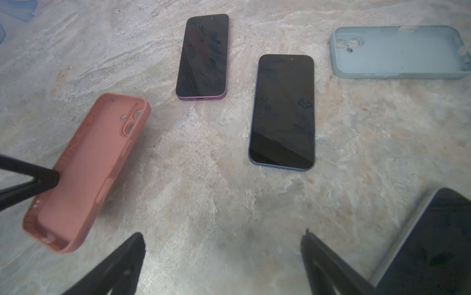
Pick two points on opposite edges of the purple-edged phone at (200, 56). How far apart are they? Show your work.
True size ≈ 7.0 cm
Edges: (180, 56), (227, 58)
Size in pixels = √((227 − 180)² + (58 − 56)²) = 47 px
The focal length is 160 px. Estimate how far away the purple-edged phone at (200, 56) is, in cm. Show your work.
Distance = focal length × true size / size in pixels = 160 × 7.0 / 47 = 23.8 cm
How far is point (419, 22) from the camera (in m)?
0.231
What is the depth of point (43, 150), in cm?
22.9
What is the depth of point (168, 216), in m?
0.180
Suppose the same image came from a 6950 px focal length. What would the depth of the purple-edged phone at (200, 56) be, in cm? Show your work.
Distance = focal length × true size / size in pixels = 6950 × 7.0 / 47 = 1035.1 cm
